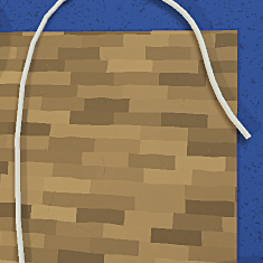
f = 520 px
- For this image, determine the depth of the spot at pixel (76, 55).
Options: 476 millimetres | 726 millimetres
- 476 millimetres
- Tell me the distance from the viewpoint to the spot at pixel (43, 68).
Options: 1472 millimetres | 477 millimetres | 838 millimetres | 2586 millimetres
- 477 millimetres
- Estimate the camera's range to the spot at pixel (182, 177).
Options: 260 millimetres | 444 millimetres | 152 millimetres
- 444 millimetres
- What's the range from the camera to the spot at pixel (16, 84)?
Options: 477 millimetres | 240 millimetres
- 477 millimetres
- how far away is the spot at pixel (93, 25) from the camera in this shot
Options: 482 millimetres | 721 millimetres
- 482 millimetres
- I'd like to know the distance between the spot at pixel (16, 84) and the spot at pixel (93, 25).
Options: 56 millimetres | 91 millimetres
- 91 millimetres
